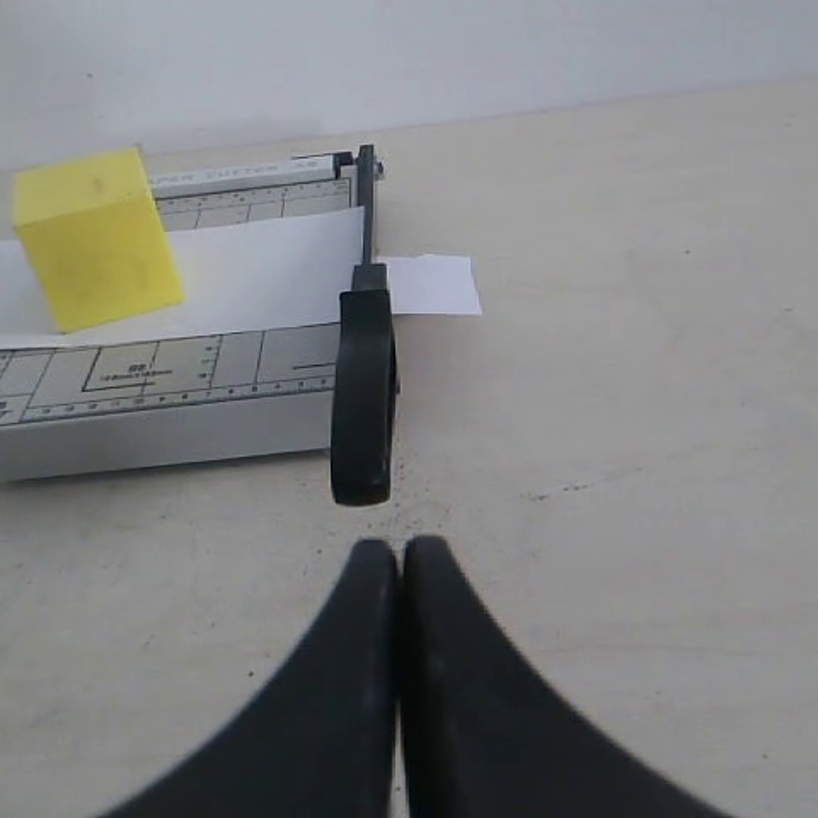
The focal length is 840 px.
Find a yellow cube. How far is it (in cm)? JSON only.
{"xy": [89, 229], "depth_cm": 38.6}
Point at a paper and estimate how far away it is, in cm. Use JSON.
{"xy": [271, 273], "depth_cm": 43.6}
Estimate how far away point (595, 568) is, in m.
0.318
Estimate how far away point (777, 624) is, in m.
0.293
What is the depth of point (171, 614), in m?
0.323
